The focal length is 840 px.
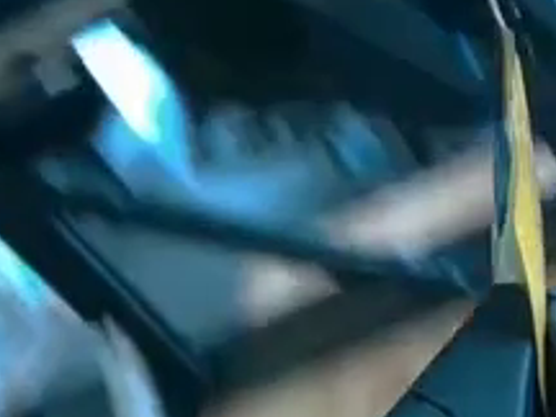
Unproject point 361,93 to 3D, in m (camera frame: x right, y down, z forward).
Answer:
(0.017, -0.023, 0.173)

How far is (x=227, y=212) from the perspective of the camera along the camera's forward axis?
620 millimetres

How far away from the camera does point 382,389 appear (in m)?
0.59

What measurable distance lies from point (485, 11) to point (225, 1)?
0.179 feet

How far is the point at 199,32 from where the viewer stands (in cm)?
18.7

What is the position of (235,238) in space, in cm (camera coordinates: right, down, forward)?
(-2.7, 2.1, 61.7)

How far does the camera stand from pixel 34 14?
0.640 feet

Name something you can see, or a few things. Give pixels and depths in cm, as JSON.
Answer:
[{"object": "yellow sachet", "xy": [518, 245], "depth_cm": 10.1}]

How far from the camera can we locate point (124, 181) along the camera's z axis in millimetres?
599

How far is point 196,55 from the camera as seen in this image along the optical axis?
7.44 inches

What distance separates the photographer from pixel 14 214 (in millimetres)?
603

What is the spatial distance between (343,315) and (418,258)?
9.1 cm

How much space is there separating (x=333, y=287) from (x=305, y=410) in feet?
0.37

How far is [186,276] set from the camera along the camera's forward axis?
673mm
